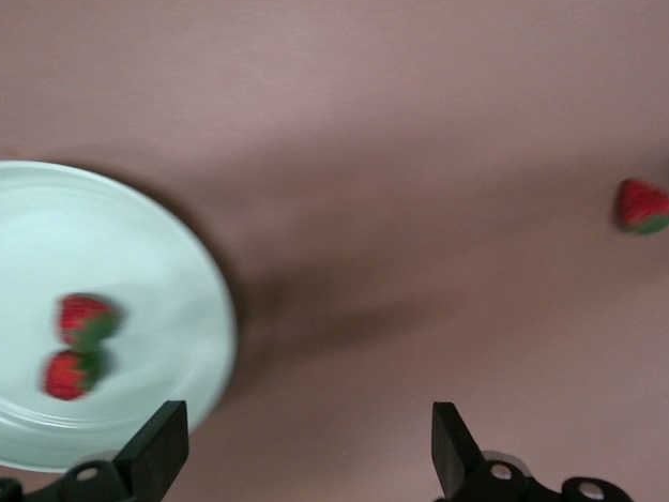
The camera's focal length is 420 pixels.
The camera's distance to the pale green plate at (56, 239) comes out to 10in.
Straight-line distance, the pale green plate at (56, 239) to the spot at (576, 485): 11in.
Of the spot at (199, 264) and the spot at (576, 485), the one farther from the camera is the spot at (199, 264).
The depth at the spot at (130, 286) is 10in.
When the spot at (106, 217) and the spot at (634, 455) are compared by distance to the camera, the closer is the spot at (106, 217).
The camera's distance to the spot at (242, 63) comes out to 9in.
The depth at the spot at (466, 91) is 10in.
A string stretched from the spot at (634, 455) to the spot at (466, 91) would measure 14in.
